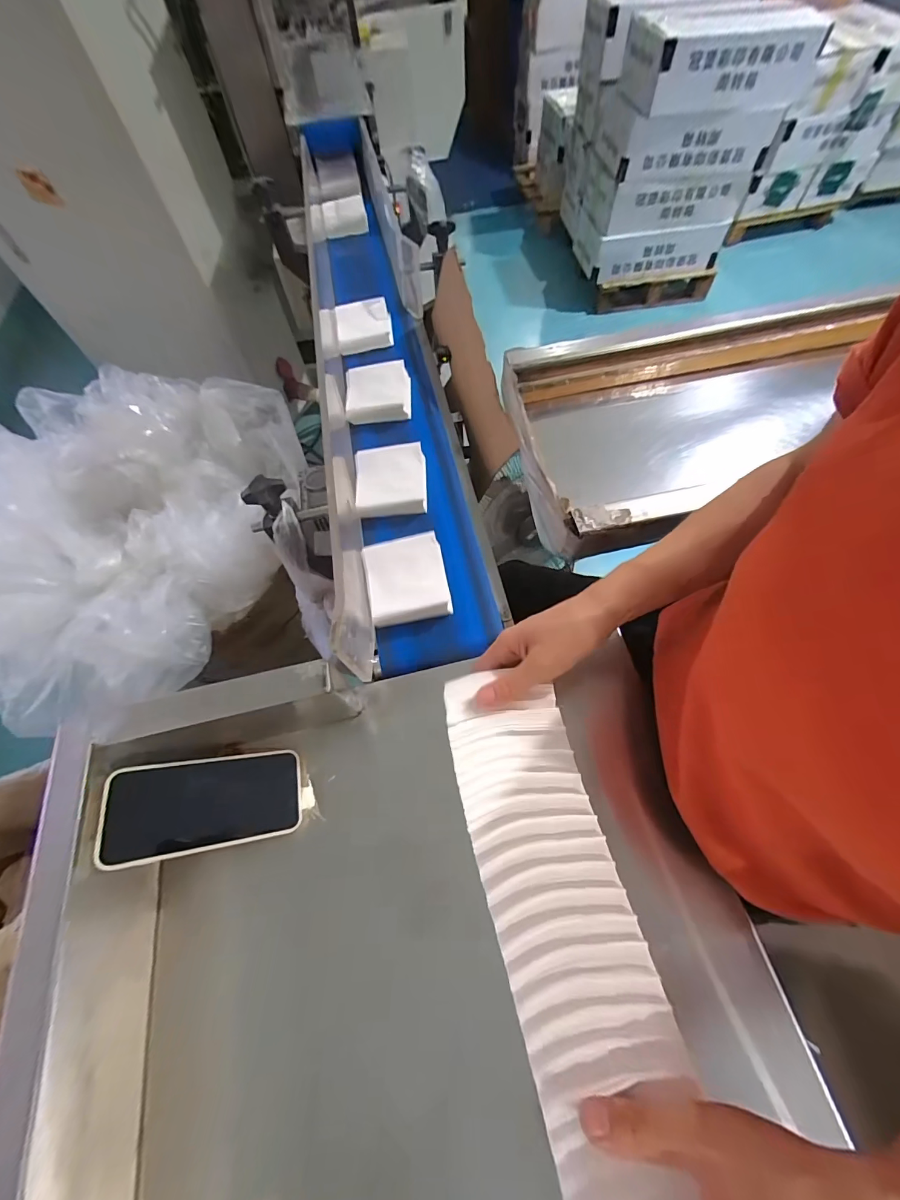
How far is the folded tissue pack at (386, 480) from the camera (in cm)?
56.1
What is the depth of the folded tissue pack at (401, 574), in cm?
49.4
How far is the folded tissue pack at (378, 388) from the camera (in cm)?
64.3
